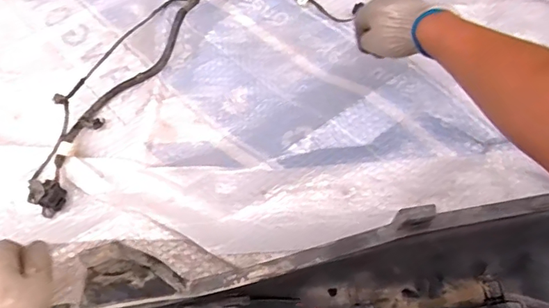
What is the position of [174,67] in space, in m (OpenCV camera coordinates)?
(-0.161, -0.143, 0.800)

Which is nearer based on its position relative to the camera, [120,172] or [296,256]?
[296,256]

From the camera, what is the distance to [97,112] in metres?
0.783

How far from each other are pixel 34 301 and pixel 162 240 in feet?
0.897

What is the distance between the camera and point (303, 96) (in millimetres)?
749

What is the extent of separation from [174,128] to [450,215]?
460 mm

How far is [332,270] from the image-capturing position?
23.95 inches

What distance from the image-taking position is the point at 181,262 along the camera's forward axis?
0.694 metres

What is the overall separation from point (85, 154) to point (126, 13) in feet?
0.852

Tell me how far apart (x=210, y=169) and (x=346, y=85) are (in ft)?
0.786

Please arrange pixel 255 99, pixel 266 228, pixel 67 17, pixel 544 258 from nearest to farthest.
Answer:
pixel 544 258 → pixel 266 228 → pixel 255 99 → pixel 67 17

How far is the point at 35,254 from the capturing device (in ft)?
1.534

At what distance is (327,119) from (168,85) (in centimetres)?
26.7

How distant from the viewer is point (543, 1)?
2.444ft

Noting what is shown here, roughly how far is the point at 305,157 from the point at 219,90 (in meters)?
0.196

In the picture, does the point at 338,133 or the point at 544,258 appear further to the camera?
the point at 338,133

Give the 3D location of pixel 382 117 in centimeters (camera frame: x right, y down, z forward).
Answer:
(15.8, -5.3, 68.4)

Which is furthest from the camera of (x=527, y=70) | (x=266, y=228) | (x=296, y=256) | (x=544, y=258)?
(x=266, y=228)

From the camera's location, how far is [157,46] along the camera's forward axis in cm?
79.6

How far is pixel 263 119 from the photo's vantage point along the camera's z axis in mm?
751

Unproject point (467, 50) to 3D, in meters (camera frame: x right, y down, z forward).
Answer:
(0.174, -0.093, 0.414)

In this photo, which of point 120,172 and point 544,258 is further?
point 120,172

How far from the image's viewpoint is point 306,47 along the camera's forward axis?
784mm
